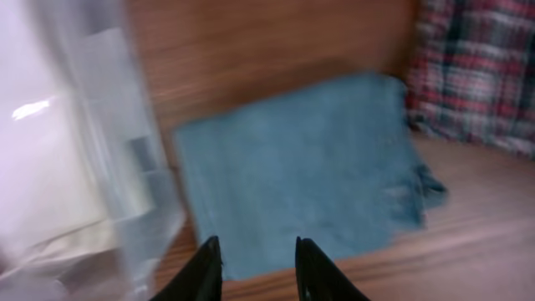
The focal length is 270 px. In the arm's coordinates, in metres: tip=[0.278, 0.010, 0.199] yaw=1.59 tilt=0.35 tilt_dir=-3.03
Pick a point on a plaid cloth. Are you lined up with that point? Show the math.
Plaid cloth: at (471, 99)
Spot straight below the gripper: (271, 171)
Gap right in the image: about 0.189 m
Gap up in the image: about 0.070 m
Image right, in the arm's axes = (cos(yaw), sin(yaw)) = (cos(1.59), sin(1.59)) = (-0.019, 1.000)
Image up, in the arm's axes = (-sin(yaw), cos(yaw)) = (-1.000, -0.019)
Move = gap right * image right + gap up * image up = 0.189 * (-0.019, 1.000) + 0.070 * (-1.000, -0.019) = (-0.074, 0.188) m
New position = tip + move = (0.278, 0.010) + (-0.074, 0.188) = (0.204, 0.198) m
Distance to move = sqrt((-0.074)^2 + 0.188^2) = 0.202 m
Lined up (within 0.02 m)? 0.202 >= 0.02, so no
